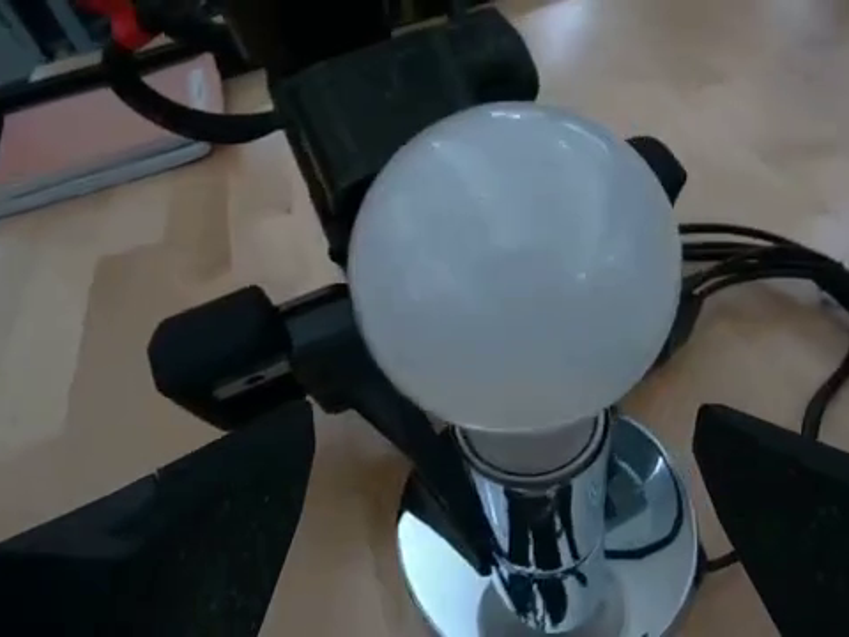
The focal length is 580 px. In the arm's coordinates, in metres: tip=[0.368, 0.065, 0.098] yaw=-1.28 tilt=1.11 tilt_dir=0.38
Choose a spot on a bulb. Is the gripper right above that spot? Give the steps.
Bulb: at (515, 241)
Spot straight below the gripper: (518, 476)
Offset right in the image ~ 0.005 m
Offset up in the image ~ 0.009 m
Image right, in the arm's axes = (cos(yaw), sin(yaw)) = (cos(-1.28), sin(-1.28)) = (0.287, -0.958)
Image up, in the arm's axes = (-sin(yaw), cos(yaw)) = (0.958, 0.287)
Move = offset right * image right + offset up * image up = 0.005 * (0.287, -0.958) + 0.009 * (0.958, 0.287) = (0.010, -0.002) m
Target = tip + move = (0.368, 0.065) + (0.010, -0.002) = (0.378, 0.063) m
Length of the move = sqrt(0.010**2 + (-0.002)**2) = 0.010 m
Lined up (within 0.02 m)? 0.010 < 0.02, so yes
